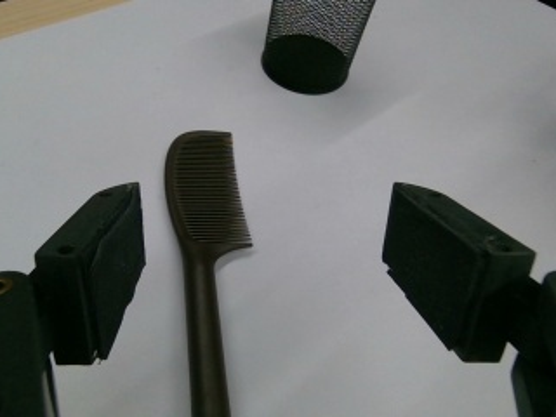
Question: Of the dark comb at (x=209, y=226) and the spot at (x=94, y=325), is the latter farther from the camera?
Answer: No.

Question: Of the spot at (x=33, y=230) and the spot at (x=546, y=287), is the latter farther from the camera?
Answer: No.

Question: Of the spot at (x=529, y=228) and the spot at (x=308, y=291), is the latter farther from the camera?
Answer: No.

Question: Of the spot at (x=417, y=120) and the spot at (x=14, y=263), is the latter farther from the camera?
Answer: No.

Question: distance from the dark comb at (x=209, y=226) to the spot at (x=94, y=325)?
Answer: Roughly 6.7in.

